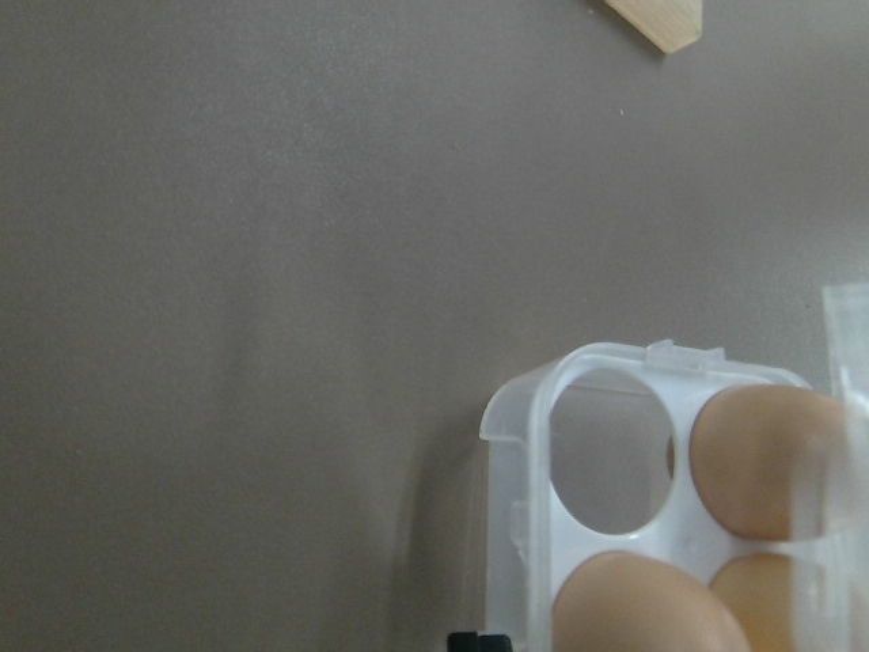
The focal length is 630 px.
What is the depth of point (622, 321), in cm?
23.4
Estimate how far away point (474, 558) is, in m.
0.177
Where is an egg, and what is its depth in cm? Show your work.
Location: (622, 601)
Endpoints: (556, 601), (720, 601)
Span in the image = 720 - 556 = 164 px
Actual span ≈ 4.1 cm
Depth = focal length * actual span / span in the image = 630 * 4.1 / 164 = 15.8 cm
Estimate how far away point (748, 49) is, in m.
0.331
